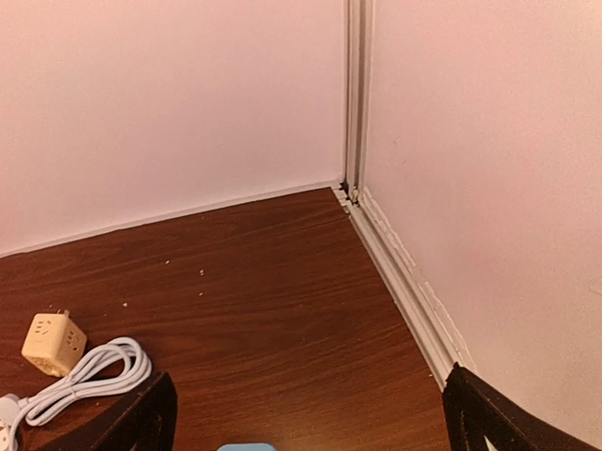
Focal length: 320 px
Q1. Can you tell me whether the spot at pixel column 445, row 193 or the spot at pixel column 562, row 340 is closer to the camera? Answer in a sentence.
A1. The spot at pixel column 562, row 340 is in front.

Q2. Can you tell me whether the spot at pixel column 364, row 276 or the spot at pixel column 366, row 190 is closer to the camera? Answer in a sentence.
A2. The spot at pixel column 364, row 276 is in front.

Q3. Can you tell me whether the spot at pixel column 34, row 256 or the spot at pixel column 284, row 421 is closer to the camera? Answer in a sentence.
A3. The spot at pixel column 284, row 421 is in front.

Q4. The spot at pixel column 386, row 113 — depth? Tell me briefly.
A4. Approximately 0.410 m.

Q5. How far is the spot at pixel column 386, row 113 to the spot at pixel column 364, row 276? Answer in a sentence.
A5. My estimate is 0.221 m.

